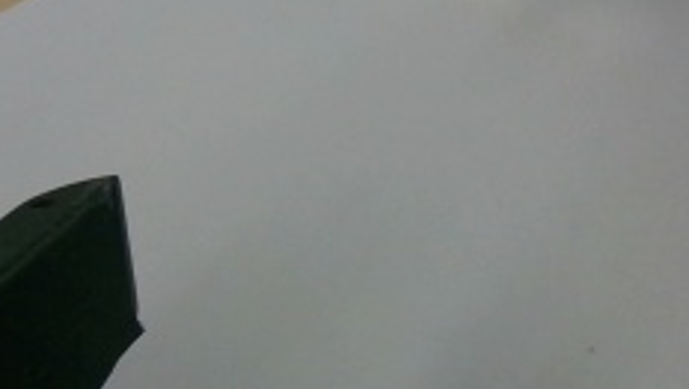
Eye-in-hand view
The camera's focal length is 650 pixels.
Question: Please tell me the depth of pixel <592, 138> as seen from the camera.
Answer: 25.7 cm.

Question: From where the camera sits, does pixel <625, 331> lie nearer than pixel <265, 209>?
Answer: Yes.

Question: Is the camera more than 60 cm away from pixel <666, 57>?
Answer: No.

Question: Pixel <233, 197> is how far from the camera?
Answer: 25.7 cm.

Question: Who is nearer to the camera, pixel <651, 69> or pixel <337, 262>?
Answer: Pixel <337, 262>.

